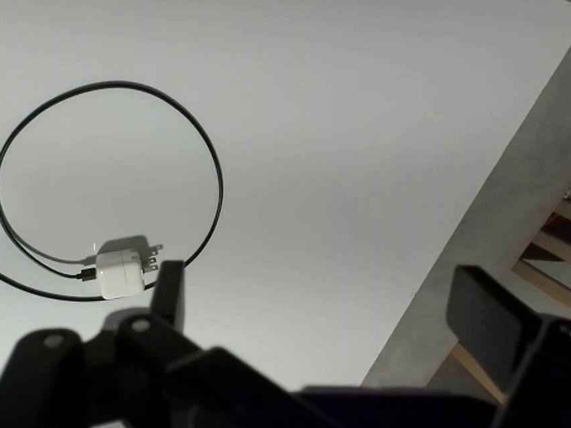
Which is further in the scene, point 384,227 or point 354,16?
point 384,227

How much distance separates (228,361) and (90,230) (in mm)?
421

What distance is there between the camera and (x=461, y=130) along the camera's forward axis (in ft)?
1.91

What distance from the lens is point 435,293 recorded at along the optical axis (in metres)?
0.74

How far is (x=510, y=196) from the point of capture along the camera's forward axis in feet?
2.24

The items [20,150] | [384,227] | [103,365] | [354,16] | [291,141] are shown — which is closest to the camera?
[103,365]

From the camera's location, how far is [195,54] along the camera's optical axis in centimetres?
42.0

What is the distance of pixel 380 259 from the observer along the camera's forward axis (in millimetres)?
650

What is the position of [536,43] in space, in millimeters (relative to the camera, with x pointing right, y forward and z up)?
(262, 553, 179)

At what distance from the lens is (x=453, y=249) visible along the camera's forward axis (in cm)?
69.8

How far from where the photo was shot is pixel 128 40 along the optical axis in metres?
0.39

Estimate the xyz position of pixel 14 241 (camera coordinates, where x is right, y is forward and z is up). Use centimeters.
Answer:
(-26.1, 44.5, -2.6)

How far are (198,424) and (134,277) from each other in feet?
1.38

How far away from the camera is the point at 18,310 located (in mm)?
488

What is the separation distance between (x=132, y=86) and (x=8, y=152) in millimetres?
123

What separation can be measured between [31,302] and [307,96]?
356 mm

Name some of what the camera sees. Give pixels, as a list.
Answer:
- black cable (220, 184)

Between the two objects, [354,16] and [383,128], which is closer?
[354,16]
